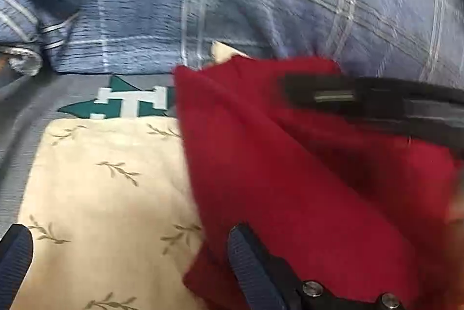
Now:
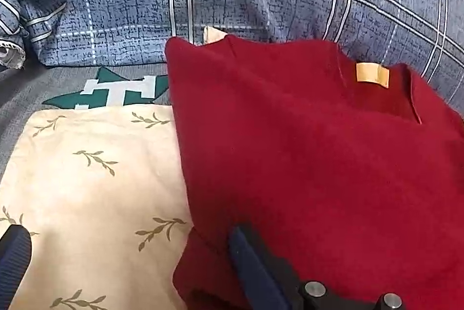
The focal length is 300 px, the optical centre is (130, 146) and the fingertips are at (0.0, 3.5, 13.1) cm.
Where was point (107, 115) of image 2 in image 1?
[124, 127]
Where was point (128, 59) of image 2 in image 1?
[139, 68]
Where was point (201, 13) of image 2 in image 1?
[211, 29]
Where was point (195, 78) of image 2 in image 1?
[203, 101]
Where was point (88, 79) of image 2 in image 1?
[101, 88]
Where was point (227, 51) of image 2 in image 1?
[233, 72]
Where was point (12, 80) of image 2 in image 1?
[27, 87]
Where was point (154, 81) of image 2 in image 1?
[165, 92]
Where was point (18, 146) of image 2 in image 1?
[38, 154]
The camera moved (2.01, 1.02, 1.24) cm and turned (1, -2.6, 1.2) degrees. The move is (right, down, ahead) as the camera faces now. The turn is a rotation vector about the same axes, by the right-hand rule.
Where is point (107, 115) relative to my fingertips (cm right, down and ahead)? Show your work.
In image 1: (124, 127)
Lens distortion: small
With the camera's turn undone = (124, 127) rotated by (-1, 2.6, -1.2) degrees = (137, 132)
Disparity in x = 137 - 107 = 30 px
Pixels from centre = 137 - 130 = 7 px
Depth = (focal length · move right - pixels from centre · move ahead) / disparity = (300 · 2.01 - 7 · 1.24) / 30 = (603 - 8.68) / 30 = 594.32 / 30 = 19.8 cm
Right of the camera = (x - centre x) · depth / focal length = (107 - 130) · 19.8 / 300 = -1.5 cm
Down from the camera = (y - centre y) · depth / focal length = (115 - 146) · 19.8 / 300 = -2.0 cm
From the fingertips = (right, down, depth) - fingertips = (-1.5, -2.0, 19.8) - (0.0, 3.5, 13.1) = (-1.5, -5.5, 6.7) cm
Between the fingers? no
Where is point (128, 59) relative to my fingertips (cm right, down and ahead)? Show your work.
In image 1: (139, 68)
Lens distortion: small
With the camera's turn undone = (139, 68) rotated by (-1, 2.6, -1.2) degrees = (151, 73)
Disparity in x = 151 - 128 = 23 px
Pixels from centre = 151 - 130 = 21 px
Depth = (focal length · move right - pixels from centre · move ahead) / disparity = (300 · 2.01 - 21 · 1.24) / 23 = (603 - 26.04) / 23 = 576.96 / 23 = 25.1 cm
Right of the camera ≈ -0.1 cm
Down from the camera ≈ -7.5 cm
From the fingertips = (right, down, depth) - fingertips = (-0.1, -7.5, 25.1) - (0.0, 3.5, 13.1) = (-0.1, -11.0, 12.0) cm
Between the fingers? no
